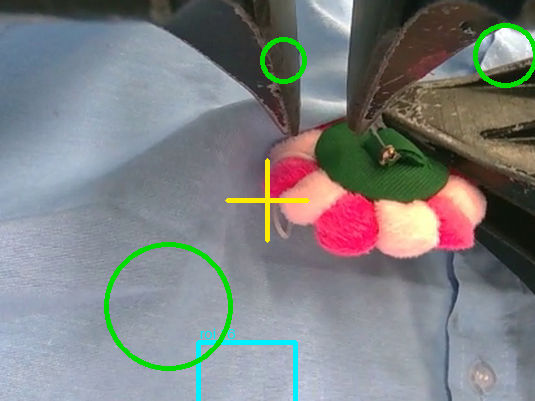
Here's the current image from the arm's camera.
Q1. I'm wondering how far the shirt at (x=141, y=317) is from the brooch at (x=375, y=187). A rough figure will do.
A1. roughly 3 inches

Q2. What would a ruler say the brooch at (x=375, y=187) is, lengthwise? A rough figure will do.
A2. roughly 3 inches

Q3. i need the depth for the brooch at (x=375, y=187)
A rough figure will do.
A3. roughly 6 inches

